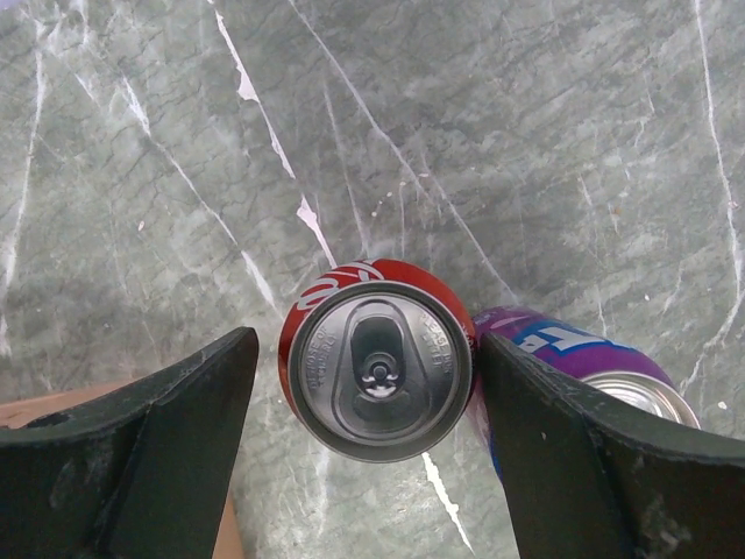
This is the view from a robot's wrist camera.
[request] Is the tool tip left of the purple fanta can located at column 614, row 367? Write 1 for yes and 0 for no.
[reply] 1
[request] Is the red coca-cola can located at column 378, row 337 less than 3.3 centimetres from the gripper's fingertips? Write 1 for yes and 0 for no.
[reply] 1
